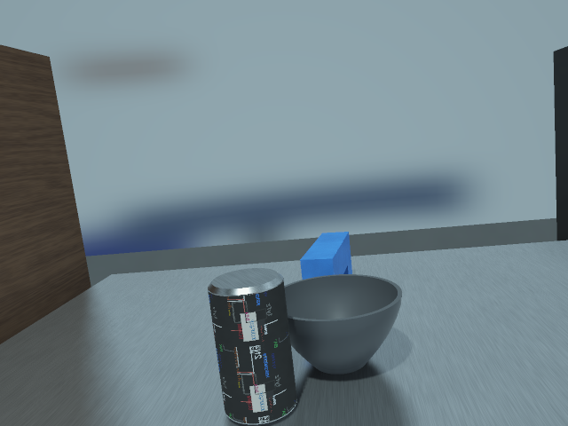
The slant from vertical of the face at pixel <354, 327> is 13 degrees.
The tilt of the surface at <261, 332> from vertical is 0 degrees.
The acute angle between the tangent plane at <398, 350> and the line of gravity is 90 degrees.
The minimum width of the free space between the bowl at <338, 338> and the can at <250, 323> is 0.5 centimeters.
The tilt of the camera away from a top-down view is 81 degrees.
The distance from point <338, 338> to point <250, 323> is 9.2 centimeters.
